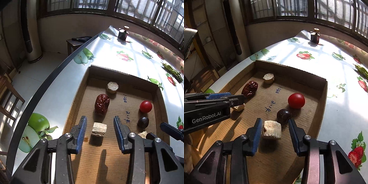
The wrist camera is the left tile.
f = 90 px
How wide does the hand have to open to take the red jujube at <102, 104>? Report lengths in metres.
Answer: approximately 0.027 m
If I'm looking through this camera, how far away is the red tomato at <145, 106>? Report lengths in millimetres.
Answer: approximately 173 mm
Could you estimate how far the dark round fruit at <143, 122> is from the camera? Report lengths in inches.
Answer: approximately 6.2 in
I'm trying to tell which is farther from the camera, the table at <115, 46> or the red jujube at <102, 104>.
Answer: the table
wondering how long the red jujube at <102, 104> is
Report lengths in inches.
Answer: approximately 1.6 in
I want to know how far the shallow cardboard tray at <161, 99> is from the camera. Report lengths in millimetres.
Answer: approximately 187 mm
